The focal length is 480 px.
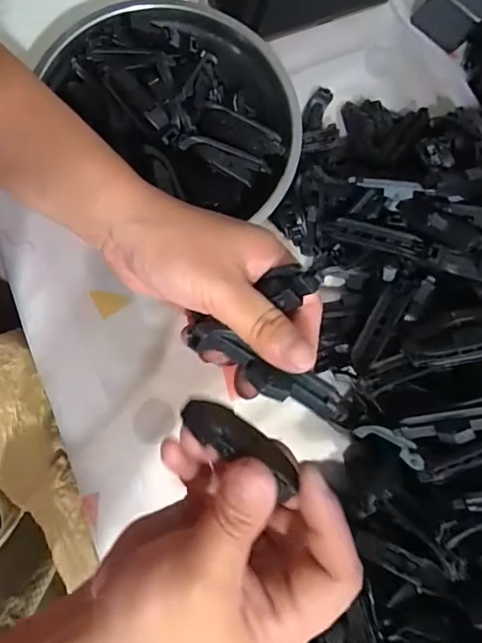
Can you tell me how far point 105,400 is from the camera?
35.3cm

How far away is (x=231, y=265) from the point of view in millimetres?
225

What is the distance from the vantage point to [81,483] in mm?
349

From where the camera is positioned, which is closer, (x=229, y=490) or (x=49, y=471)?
(x=229, y=490)

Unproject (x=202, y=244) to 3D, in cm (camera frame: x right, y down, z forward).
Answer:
(-1.8, -3.7, 22.0)

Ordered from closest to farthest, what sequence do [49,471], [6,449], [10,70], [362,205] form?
[10,70]
[6,449]
[49,471]
[362,205]

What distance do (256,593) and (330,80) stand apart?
39.2 cm

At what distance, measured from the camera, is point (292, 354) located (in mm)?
225

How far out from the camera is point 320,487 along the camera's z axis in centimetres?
21.8

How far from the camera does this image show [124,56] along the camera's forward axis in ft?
1.067

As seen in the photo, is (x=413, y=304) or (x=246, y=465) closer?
(x=246, y=465)

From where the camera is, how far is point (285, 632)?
216 mm

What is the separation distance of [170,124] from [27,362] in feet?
0.706

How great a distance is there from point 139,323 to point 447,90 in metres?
0.362

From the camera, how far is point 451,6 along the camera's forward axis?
0.424 metres

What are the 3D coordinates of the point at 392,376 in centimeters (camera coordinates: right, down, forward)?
(10.1, 3.2, 37.3)

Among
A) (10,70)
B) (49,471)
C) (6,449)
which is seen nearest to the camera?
(10,70)

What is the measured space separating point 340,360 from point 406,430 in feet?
0.221

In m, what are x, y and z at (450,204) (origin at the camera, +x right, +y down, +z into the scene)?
(0.148, -0.089, 0.370)

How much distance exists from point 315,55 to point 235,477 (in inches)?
15.14

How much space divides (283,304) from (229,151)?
0.162 meters

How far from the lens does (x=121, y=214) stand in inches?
8.87

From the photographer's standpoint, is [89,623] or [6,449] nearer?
[89,623]
